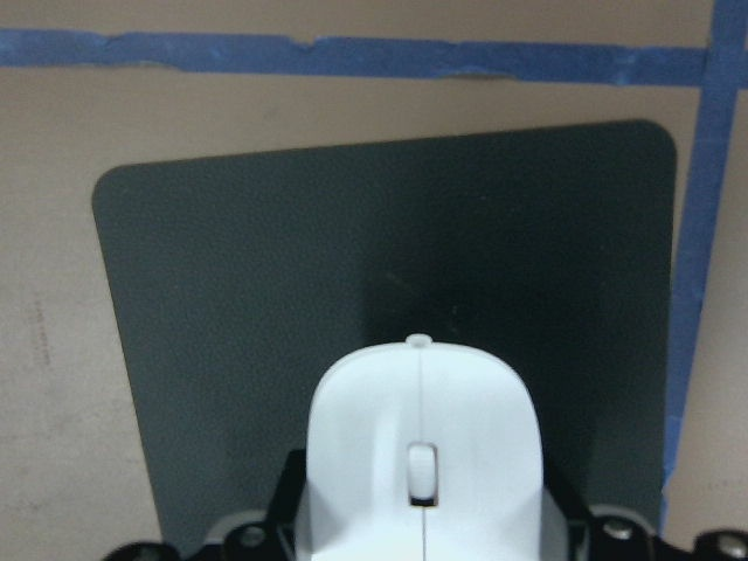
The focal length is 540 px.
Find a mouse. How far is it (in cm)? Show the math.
Location: (424, 452)
Edge pixels: (307, 447), (540, 447)
Apparent span = 540 − 307 = 233 px
True span ≈ 5.4 cm
Depth = focal length × true span ÷ apparent span = 540 × 5.4 ÷ 233 = 12.5 cm
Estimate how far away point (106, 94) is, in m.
0.148
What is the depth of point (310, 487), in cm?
12.7
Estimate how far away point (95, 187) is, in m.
0.154
